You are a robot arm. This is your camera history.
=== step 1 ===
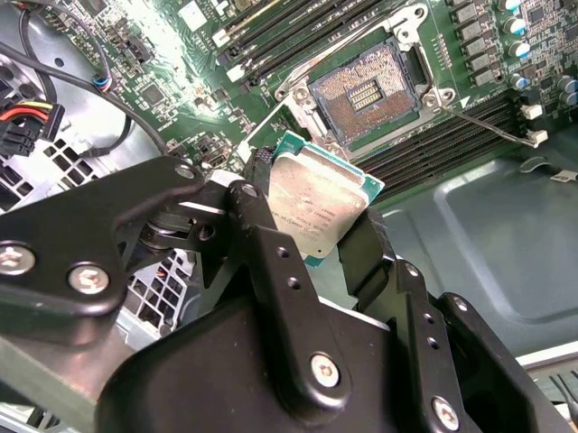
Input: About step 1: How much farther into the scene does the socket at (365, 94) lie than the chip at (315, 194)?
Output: 83 mm.
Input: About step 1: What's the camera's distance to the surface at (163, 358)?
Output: 60 mm.
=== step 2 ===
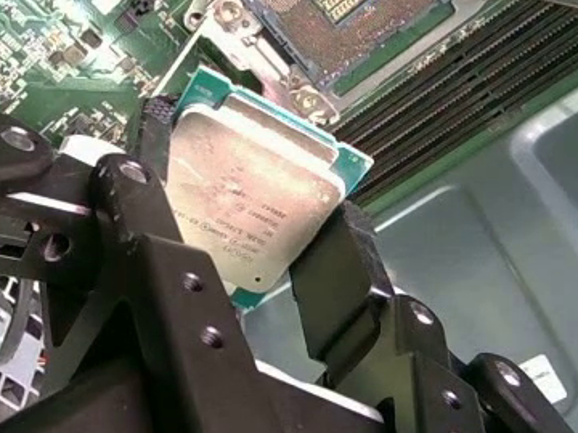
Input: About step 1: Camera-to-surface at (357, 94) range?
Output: 232 mm.
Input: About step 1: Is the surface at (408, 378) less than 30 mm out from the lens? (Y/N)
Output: N.
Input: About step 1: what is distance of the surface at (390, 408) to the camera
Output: 72 mm.
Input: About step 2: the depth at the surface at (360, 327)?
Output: 133 mm.
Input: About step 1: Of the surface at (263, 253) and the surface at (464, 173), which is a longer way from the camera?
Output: The surface at (464, 173).
